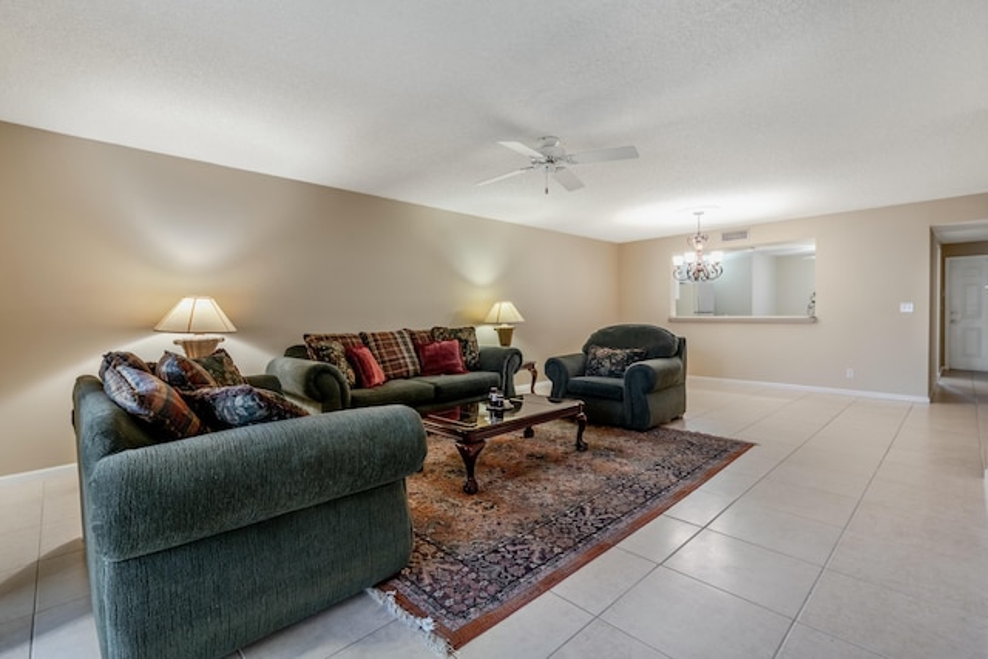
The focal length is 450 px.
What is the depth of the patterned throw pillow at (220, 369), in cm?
284.6
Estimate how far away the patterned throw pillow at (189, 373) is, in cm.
199.5
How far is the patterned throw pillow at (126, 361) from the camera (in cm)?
187.1
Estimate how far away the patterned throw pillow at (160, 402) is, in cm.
153.5
